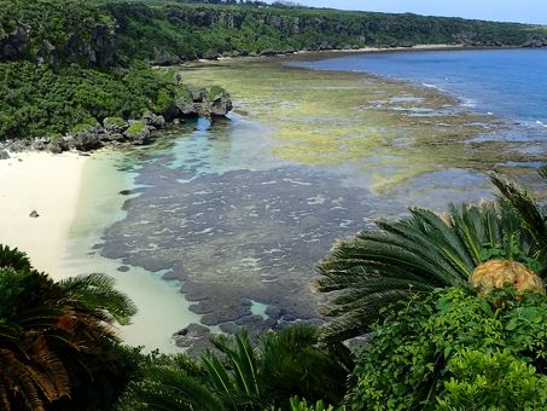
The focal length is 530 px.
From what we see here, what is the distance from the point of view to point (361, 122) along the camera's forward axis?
55.0m

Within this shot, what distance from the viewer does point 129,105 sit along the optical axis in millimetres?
53116

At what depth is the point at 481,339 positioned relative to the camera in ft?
20.3

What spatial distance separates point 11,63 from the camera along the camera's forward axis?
52869 millimetres

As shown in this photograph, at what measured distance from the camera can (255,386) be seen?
8831mm

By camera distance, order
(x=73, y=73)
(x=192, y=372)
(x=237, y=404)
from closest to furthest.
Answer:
(x=237, y=404) → (x=192, y=372) → (x=73, y=73)

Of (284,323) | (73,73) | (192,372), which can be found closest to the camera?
(192,372)

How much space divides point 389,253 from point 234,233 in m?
17.2

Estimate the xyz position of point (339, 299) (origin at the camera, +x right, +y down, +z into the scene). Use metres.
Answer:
(1.22, 1.71, 9.84)

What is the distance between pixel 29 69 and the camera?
177 ft

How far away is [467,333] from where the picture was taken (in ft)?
20.6

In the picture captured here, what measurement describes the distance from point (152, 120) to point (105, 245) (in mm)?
30006

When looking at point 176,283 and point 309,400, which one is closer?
point 309,400

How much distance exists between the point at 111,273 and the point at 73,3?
5637cm

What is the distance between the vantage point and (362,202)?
30698 millimetres

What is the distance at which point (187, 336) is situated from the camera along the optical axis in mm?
18240

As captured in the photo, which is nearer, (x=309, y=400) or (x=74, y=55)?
(x=309, y=400)

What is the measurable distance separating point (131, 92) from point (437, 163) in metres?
33.9

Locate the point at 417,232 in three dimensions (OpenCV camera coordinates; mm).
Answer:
(2822, 531, 10497)

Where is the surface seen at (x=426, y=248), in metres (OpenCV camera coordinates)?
(2.90, 0.81, 10.11)

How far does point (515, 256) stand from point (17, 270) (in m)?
9.81

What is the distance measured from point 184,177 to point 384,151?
16512 mm
